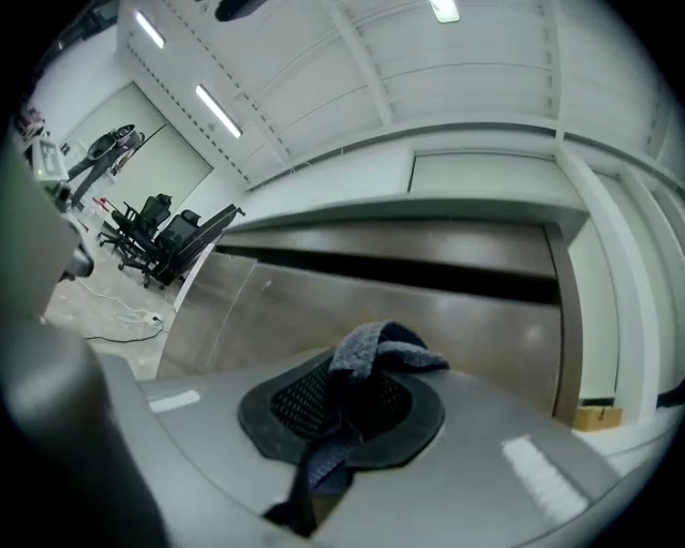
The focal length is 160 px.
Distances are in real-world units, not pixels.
The direct distance between point (316, 152) and point (345, 127) works out to 54 cm.
Point (216, 369) is at a depth of 17 cm.
Seen from the camera, of point (316, 152) and point (444, 167) the further one is point (316, 152).
Point (277, 198) is at a depth of 200 cm.
